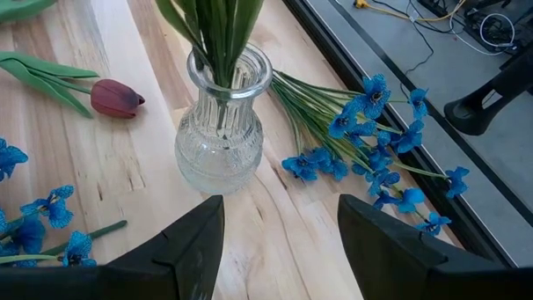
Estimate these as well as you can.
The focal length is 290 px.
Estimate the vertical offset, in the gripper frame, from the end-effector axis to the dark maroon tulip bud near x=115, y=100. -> Estimate: 0.013 meters up.
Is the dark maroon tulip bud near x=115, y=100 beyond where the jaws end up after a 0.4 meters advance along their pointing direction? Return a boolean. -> False
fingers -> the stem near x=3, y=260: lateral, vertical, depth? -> Approximately 0.172 meters left, 0.069 meters down and 0.051 meters forward.
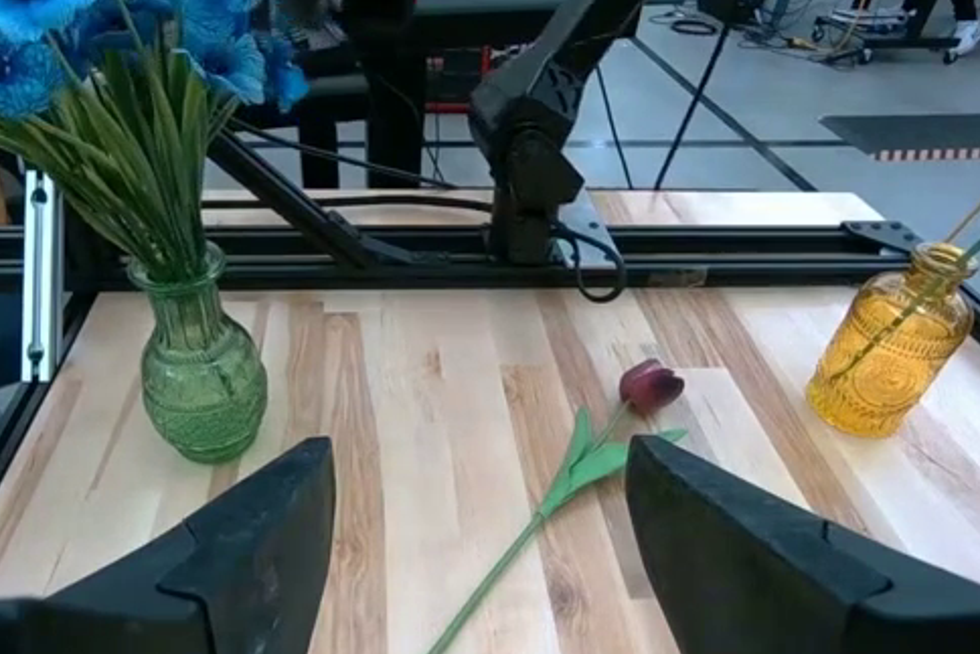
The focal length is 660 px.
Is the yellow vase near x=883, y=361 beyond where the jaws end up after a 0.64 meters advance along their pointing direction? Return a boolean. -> False
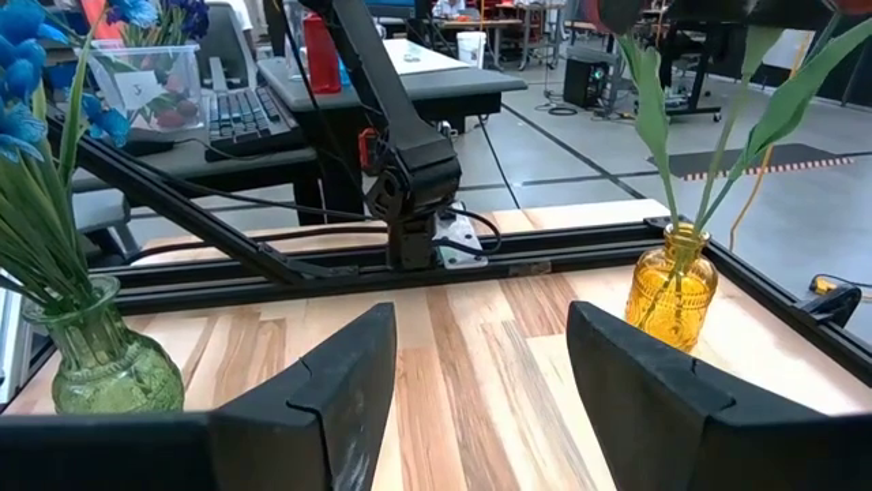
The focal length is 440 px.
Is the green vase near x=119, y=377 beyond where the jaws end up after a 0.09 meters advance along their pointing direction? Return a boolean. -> True
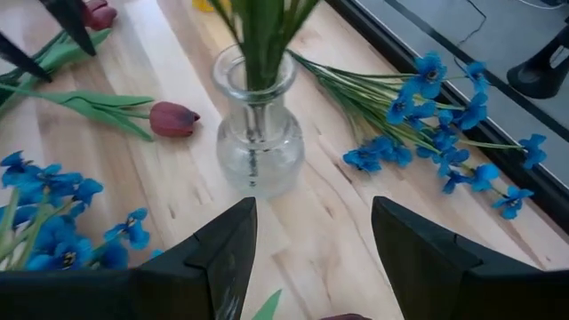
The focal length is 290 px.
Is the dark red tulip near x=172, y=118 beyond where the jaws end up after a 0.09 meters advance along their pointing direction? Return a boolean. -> True
